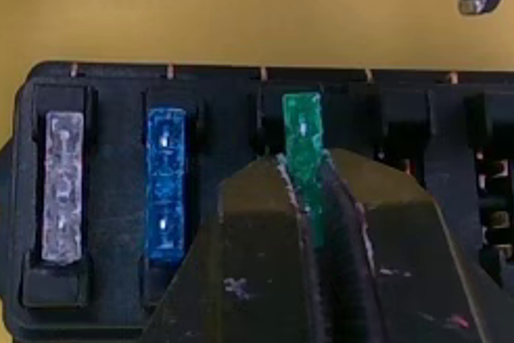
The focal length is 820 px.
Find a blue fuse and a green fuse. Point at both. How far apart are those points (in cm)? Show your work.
Blue fuse: at (164, 231), depth ≈ 11.1 cm
Green fuse: at (304, 130), depth ≈ 10.2 cm
Difference in the image plane ≈ 2.3 cm
Depth difference = 11.1 − 10.2 = 0.9 cm
Total distance = √(difference in the image plane² + depth difference²) = √(2.3² + 0.9²) = 2.5 cm
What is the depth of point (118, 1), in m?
0.14
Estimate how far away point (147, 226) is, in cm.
11.1
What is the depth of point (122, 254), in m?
0.11
